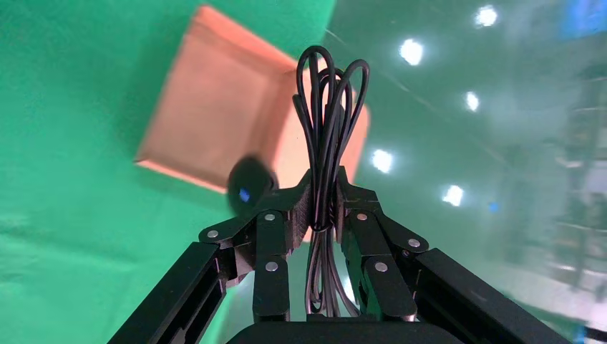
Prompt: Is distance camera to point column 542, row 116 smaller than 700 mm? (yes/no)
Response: no

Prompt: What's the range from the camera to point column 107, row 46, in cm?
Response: ~39.9 cm

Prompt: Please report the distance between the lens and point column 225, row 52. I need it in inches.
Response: ~18.8 in

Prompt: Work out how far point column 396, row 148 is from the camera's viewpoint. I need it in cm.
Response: ~70.5 cm

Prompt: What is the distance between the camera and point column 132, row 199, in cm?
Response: ~42.2 cm

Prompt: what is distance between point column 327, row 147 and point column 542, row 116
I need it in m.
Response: ~1.295 m

